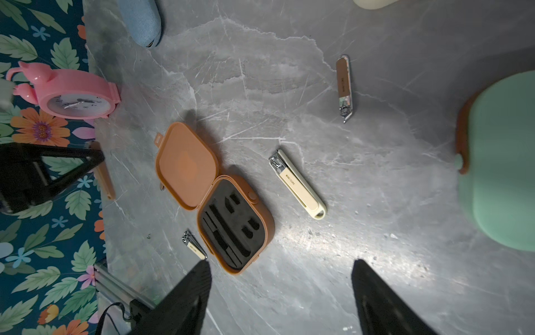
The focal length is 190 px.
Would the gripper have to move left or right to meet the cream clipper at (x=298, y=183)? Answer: Right
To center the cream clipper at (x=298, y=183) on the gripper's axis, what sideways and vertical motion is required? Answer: 2.9 centimeters right; 2.1 centimeters down
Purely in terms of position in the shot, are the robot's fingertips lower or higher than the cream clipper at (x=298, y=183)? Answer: Lower
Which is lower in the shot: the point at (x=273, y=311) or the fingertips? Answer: The point at (x=273, y=311)
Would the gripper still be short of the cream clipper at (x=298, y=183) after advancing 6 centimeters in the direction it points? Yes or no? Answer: Yes
